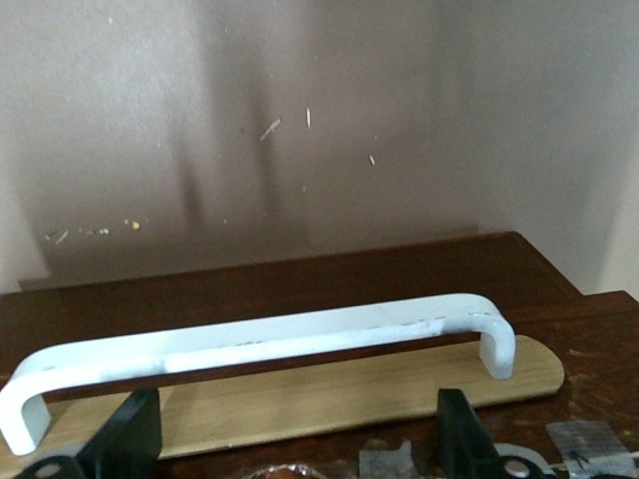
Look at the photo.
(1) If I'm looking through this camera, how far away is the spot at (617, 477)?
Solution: The spot at (617, 477) sits about 0.099 m away.
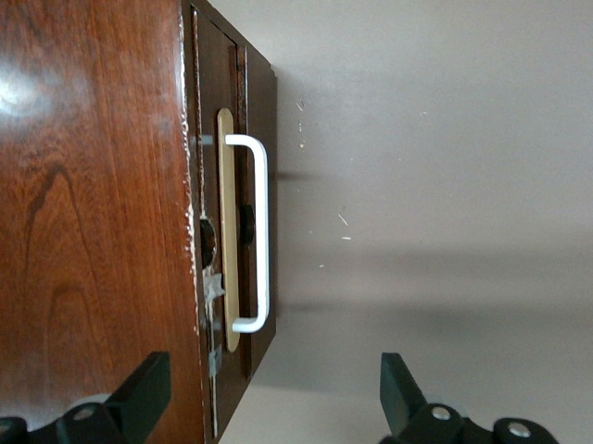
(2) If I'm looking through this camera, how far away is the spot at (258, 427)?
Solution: The spot at (258, 427) sits about 0.508 m away.
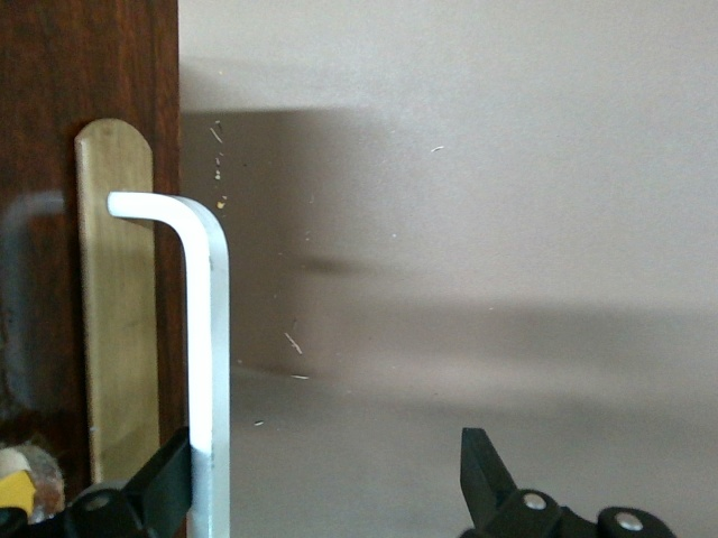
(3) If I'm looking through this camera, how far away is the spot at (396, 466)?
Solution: The spot at (396, 466) sits about 0.280 m away.
